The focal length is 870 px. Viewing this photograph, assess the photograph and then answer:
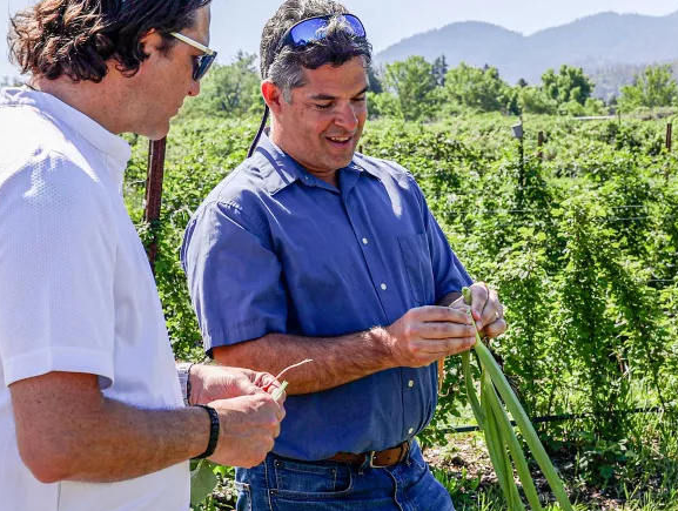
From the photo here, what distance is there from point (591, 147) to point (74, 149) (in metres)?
10.6

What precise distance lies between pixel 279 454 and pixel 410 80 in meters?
60.6

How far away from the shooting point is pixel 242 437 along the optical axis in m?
1.44

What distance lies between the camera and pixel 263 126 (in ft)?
8.38

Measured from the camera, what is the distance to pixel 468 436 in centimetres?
496

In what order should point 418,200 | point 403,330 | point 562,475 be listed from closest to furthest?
point 403,330, point 418,200, point 562,475

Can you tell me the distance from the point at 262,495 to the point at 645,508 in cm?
246

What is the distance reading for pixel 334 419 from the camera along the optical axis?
214cm

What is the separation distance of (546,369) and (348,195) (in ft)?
8.90

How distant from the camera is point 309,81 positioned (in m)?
2.32

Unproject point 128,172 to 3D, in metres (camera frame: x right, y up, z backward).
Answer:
(-2.45, 0.97, -10.20)

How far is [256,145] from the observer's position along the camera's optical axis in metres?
2.49

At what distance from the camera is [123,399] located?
1347mm

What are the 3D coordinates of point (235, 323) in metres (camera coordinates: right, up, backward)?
(-0.25, -0.16, -2.08)

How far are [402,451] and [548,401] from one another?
276 centimetres

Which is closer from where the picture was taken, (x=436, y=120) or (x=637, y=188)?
(x=637, y=188)

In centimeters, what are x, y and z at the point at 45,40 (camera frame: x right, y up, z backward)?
(-48, 35, -143)

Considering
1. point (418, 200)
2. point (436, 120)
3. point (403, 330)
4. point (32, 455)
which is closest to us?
point (32, 455)

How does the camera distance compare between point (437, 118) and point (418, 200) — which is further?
point (437, 118)

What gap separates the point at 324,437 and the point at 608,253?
3068 millimetres

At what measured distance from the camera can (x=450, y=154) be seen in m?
13.8

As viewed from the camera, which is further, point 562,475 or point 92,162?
point 562,475

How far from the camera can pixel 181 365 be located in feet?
6.20
